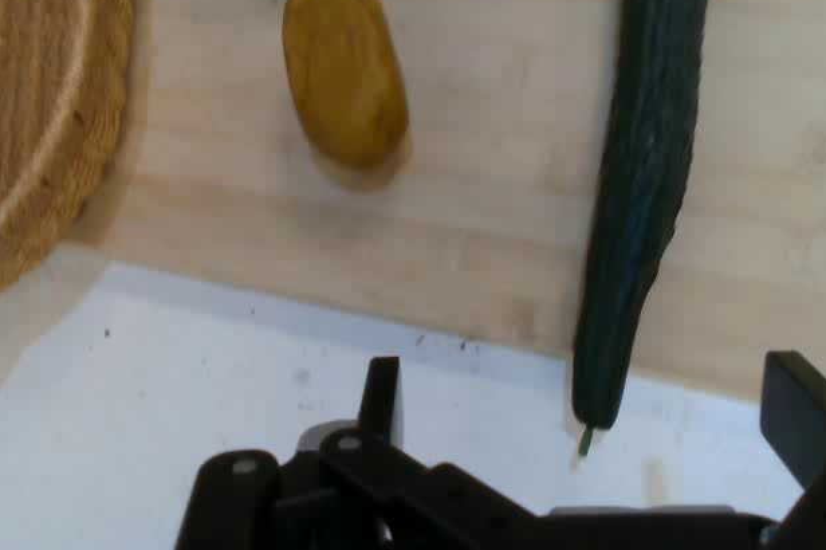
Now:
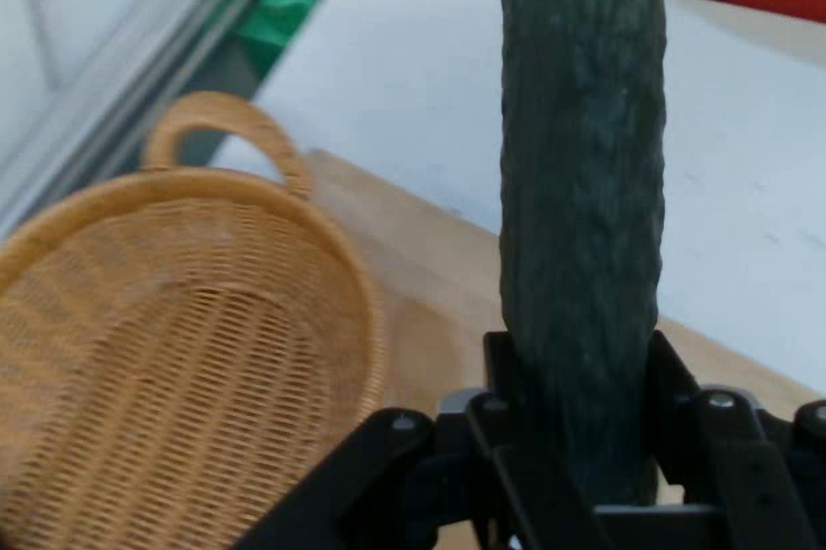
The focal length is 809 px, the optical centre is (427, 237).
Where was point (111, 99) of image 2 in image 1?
out of view
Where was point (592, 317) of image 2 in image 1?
moved
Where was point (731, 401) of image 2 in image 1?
on the gripper
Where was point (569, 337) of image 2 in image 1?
moved
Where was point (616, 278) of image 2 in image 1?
moved
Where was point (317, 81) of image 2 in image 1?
out of view
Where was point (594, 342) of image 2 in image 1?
moved
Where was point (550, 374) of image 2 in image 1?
moved
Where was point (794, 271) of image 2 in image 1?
out of view
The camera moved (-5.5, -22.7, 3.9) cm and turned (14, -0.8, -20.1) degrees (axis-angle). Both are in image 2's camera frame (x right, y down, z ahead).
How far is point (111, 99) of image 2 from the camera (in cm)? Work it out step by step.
In image 1: out of view, so can't triangulate
Depth by eye ≈ 72.2 cm
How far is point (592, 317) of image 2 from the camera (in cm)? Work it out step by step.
In image 1: it moved, so can't triangulate
Depth by eye ≈ 15.0 cm
